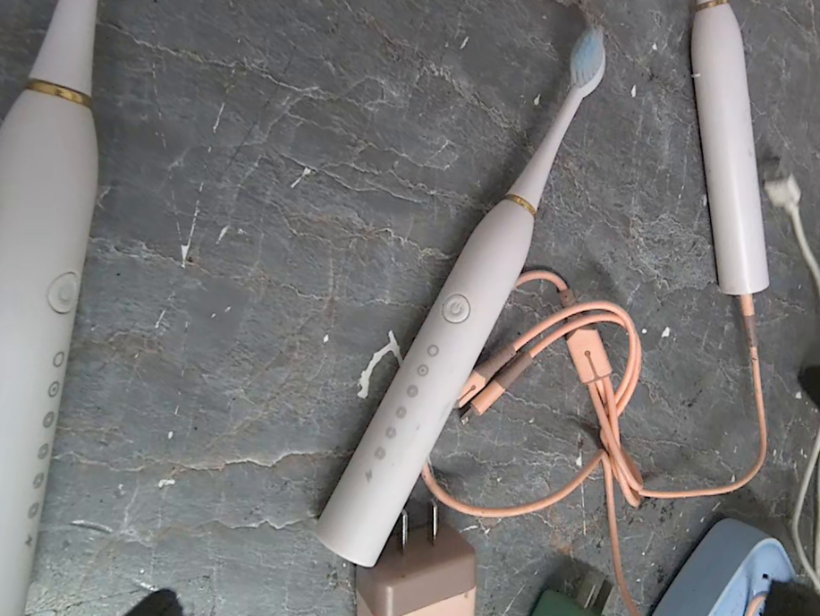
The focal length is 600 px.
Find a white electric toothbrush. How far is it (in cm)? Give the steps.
Position in the image: (359, 518)
Opposite edges: (341, 555), (603, 43)
Apparent span = √((603 − 341)² + (555 − 43)²) = 575 px
Real span ≈ 20.8 cm
Depth = focal length × real span / apparent span = 600 × 20.8 / 575 = 21.7 cm
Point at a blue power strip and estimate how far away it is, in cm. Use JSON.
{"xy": [735, 563], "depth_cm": 32.0}
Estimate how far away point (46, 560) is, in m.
0.177
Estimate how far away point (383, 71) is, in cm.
21.9
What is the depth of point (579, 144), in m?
0.271
